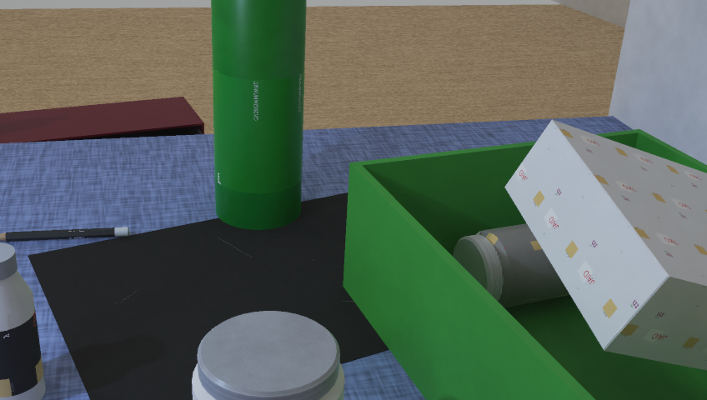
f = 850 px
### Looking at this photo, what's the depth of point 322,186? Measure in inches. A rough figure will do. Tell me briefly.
It's 37 in away.

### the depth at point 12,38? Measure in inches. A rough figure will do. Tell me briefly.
About 172 in.

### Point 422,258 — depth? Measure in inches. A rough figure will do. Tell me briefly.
Depth: 24 in.

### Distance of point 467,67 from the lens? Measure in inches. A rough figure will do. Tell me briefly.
Roughly 170 in.

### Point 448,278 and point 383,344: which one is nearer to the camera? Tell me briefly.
Point 448,278, I think.

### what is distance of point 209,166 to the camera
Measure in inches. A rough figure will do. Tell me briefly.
Maybe 39 in.

